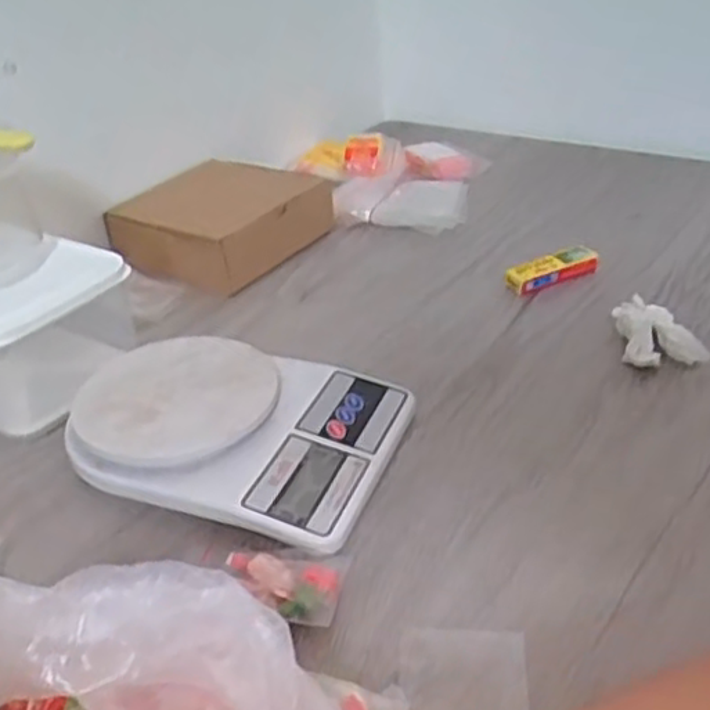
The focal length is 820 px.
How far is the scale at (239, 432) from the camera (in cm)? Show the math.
Edge pixels: (79, 390), (381, 476)
True size: about 20.2 cm
Size in pixels = sqrt((381 - 79)^2 + (476 - 390)^2) = 314 px
Distance = focal length * true size / size in pixels = 820 * 20.2 / 314 = 52.8 cm
